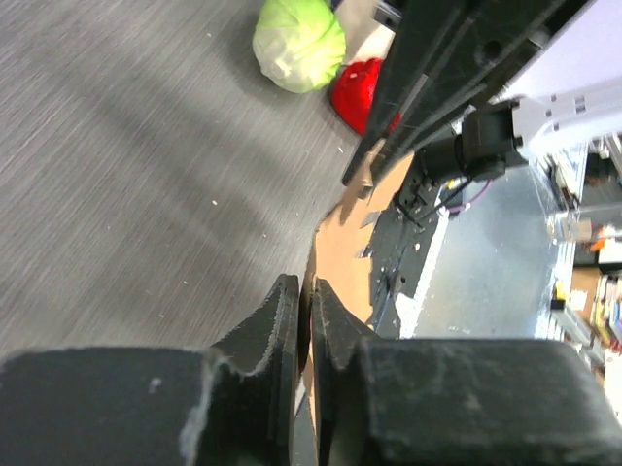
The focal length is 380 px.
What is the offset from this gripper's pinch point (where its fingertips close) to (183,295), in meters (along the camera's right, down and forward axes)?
(-0.111, 0.036, 0.190)

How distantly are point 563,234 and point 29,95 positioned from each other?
3.170 feet

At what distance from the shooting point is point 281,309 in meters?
0.10

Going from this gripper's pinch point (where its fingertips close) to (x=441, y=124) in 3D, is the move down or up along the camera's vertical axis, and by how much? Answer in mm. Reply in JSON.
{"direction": "up", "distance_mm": 75}

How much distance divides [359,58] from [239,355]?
0.51m

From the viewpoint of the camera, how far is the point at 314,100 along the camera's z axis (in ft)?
1.51

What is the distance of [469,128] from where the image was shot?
48.5cm

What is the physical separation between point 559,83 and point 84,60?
733 millimetres

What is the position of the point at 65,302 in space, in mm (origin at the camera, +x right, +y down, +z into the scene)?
(-185, 51, 284)

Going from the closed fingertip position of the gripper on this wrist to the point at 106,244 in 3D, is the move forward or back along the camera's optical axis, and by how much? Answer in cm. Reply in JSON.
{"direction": "forward", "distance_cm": 15.7}

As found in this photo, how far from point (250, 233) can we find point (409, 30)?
10.71 inches

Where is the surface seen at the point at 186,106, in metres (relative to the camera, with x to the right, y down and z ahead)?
(-0.119, -0.122, 0.360)

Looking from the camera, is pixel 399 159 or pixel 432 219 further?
pixel 432 219

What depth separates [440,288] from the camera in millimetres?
573

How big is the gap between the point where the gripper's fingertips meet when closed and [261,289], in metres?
0.25

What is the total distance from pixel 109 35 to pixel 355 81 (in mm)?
256

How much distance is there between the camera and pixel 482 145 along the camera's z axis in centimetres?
46.9

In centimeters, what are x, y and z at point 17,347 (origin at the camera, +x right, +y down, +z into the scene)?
(-20.6, 7.8, 26.4)

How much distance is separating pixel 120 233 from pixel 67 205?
0.141 ft

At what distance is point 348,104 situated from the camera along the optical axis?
0.46 metres

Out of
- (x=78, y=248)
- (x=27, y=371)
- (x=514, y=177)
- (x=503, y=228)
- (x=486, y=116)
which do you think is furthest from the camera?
(x=514, y=177)

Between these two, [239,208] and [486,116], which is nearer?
[239,208]

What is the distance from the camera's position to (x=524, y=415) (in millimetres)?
30

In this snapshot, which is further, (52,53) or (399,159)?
(52,53)

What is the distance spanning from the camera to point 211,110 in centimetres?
37.6

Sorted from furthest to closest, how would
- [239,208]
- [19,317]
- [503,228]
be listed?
[503,228], [239,208], [19,317]

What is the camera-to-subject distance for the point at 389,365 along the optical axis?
0.03m
